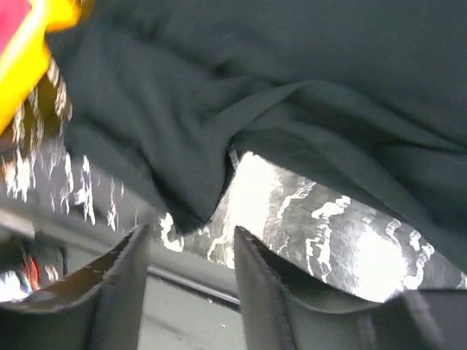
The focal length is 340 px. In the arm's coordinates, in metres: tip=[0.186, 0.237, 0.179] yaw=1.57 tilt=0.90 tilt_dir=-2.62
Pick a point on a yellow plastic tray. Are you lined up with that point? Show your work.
Yellow plastic tray: at (22, 62)
Going straight down, the gripper lands at: (296, 193)
Gap right in the image ≈ -0.289 m
Gap up in the image ≈ 0.136 m
Image right, in the arm's axes = (cos(yaw), sin(yaw)) = (cos(1.57), sin(1.57)) = (0.001, 1.000)
Image up, in the arm's axes = (-sin(yaw), cos(yaw)) = (-1.000, 0.001)
Move = gap right × image right + gap up × image up = -0.289 × (0.001, 1.000) + 0.136 × (-1.000, 0.001) = (-0.136, -0.289) m
Goal = tip + move = (0.186, 0.237) + (-0.136, -0.289) = (0.050, -0.052) m
Distance to move = √((-0.136)² + (-0.289)²) = 0.319 m
Lined up (within 0.02 m)? 0.319 ≥ 0.02, so no
